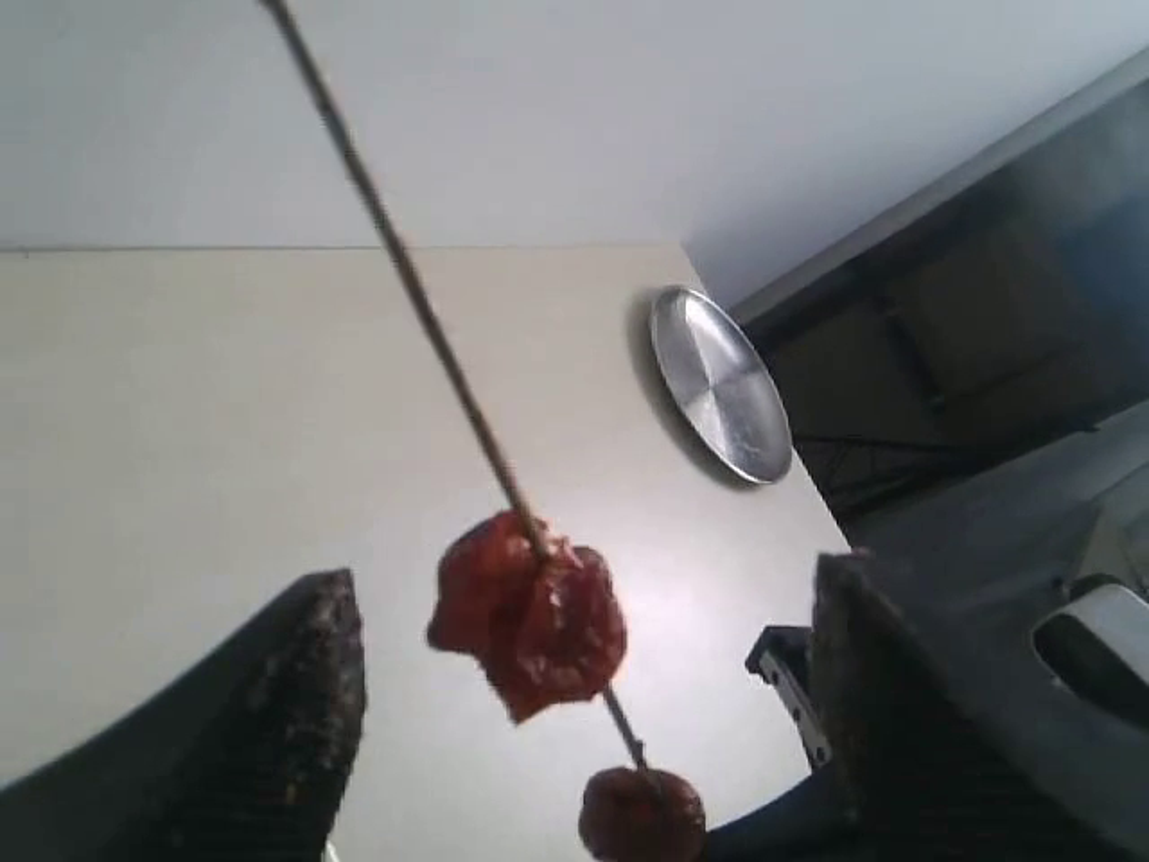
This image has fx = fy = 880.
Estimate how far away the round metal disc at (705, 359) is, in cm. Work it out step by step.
Actual size ≈ 19.7 cm
Endpoints: (664, 291), (777, 479)
Apparent size = √((777 − 664)² + (479 − 291)²) = 219 px
Distance from the camera = focal length × actual size ÷ apparent size = 880 × 19.7 ÷ 219 = 79.2 cm
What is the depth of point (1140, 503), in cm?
184.6
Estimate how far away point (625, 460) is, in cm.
64.5
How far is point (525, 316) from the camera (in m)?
0.636
